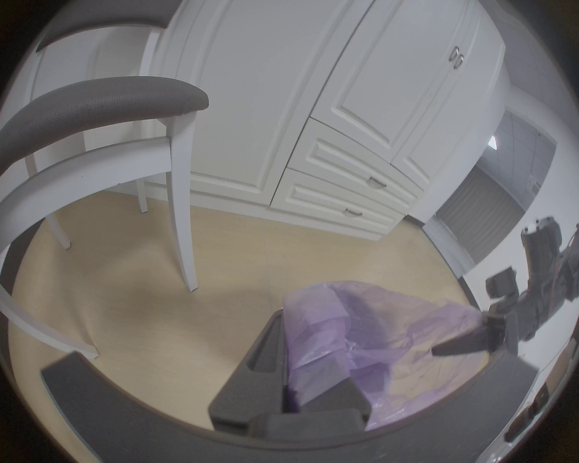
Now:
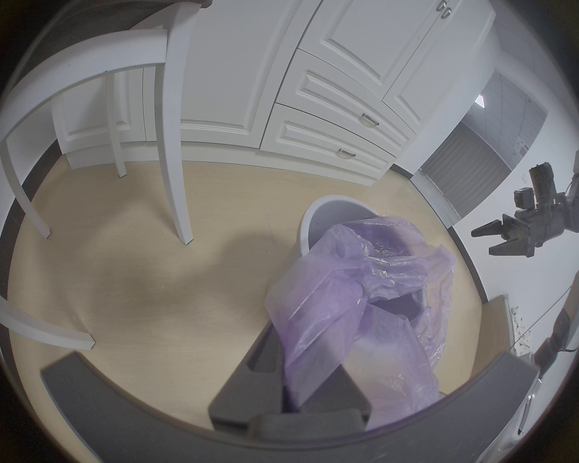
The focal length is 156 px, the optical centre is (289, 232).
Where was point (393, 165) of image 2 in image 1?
[406, 216]
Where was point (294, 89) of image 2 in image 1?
[304, 156]
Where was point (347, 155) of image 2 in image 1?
[354, 214]
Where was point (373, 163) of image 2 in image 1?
[380, 220]
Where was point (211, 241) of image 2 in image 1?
[214, 292]
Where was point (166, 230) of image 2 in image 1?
[175, 274]
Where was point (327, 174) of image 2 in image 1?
[333, 230]
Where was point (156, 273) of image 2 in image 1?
[162, 312]
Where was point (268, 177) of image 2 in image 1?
[275, 232]
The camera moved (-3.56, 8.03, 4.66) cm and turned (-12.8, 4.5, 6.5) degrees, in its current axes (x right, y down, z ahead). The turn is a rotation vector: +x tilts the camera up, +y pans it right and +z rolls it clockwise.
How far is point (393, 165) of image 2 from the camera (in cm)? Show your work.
Same point in image 1: (406, 216)
Lens distortion: too large to triangulate
Depth ≈ 165.3 cm
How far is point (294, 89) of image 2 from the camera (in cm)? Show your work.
Same point in image 1: (304, 156)
Lens distortion: too large to triangulate
Depth ≈ 38.1 cm
